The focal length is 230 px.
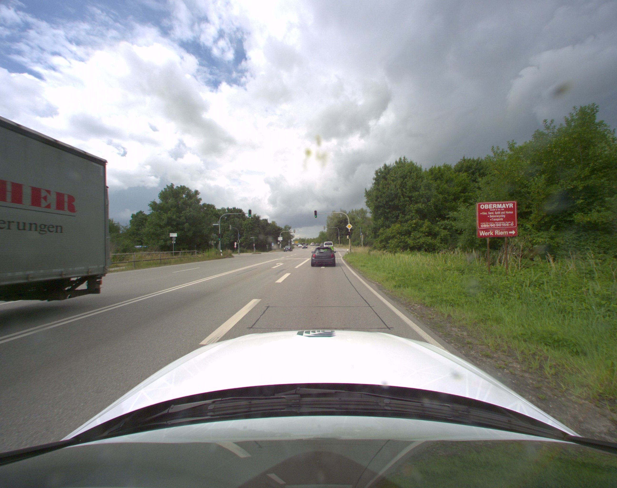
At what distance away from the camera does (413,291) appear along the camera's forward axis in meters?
6.95

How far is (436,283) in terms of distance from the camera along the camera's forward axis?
7.89 m

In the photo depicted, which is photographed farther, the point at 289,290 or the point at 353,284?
the point at 353,284

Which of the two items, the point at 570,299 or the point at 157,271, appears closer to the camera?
the point at 570,299

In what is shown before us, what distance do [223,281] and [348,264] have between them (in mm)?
10627

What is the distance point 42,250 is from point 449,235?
2854 cm

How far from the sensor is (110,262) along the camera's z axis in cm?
646

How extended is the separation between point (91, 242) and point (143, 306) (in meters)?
2.12

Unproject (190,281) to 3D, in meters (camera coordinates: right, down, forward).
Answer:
(-5.40, 1.70, 10.16)

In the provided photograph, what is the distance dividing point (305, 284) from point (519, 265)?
8.17 meters

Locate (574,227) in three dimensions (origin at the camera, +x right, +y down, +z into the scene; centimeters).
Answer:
(1132, -66, 999)

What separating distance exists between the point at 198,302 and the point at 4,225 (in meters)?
3.80

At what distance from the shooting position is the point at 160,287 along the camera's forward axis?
8.87 metres

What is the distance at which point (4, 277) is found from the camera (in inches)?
169

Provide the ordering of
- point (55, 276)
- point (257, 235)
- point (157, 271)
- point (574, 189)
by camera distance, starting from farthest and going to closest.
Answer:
point (257, 235)
point (157, 271)
point (574, 189)
point (55, 276)

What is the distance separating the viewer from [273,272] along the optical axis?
509 inches

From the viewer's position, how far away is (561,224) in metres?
10.3

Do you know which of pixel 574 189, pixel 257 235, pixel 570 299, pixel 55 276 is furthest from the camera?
pixel 257 235

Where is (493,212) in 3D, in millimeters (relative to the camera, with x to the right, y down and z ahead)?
(5481, -902, 7018)

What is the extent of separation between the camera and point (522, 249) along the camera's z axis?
1058 cm

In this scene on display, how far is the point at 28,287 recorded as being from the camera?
4795 millimetres

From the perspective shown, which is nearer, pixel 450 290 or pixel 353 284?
pixel 450 290

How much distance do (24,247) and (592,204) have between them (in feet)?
58.4
